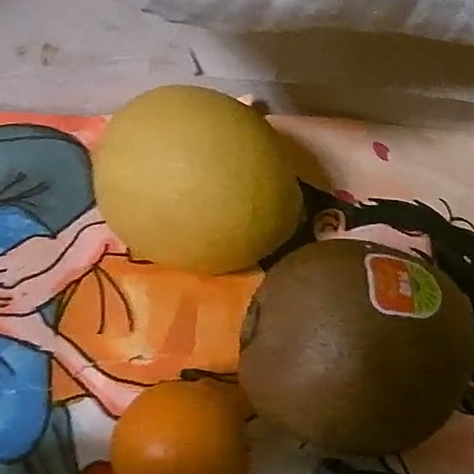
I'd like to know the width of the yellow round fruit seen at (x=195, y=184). Around 2.1 inches across.
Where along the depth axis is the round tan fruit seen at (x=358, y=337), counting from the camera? About 5.8 inches from the camera.
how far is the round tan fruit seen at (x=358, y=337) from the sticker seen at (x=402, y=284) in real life Looks like 0.7 inches.
